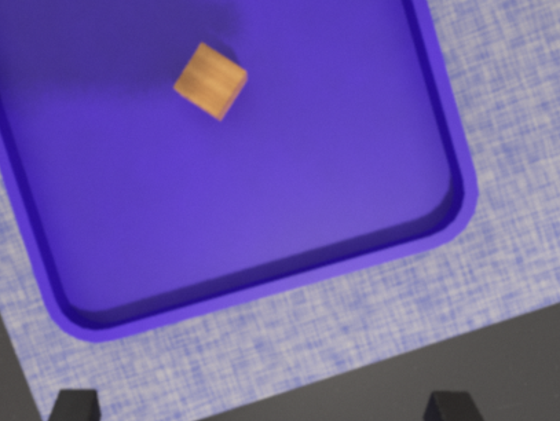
the tray at (149, 164) depth from viewpoint ... 12.7 inches
distance camera to the cube at (211, 81) ... 11.5 inches
the surface at (435, 357) minus the surface at (178, 256) depth ... 28.3 inches
the surface at (300, 282) z distance from camera ... 12.5 inches
the surface at (310, 299) camera distance ... 13.3 inches
the surface at (344, 249) depth value ... 13.1 inches
viewer distance to the surface at (161, 318) ... 12.4 inches
the surface at (183, 37) depth estimate ... 12.6 inches
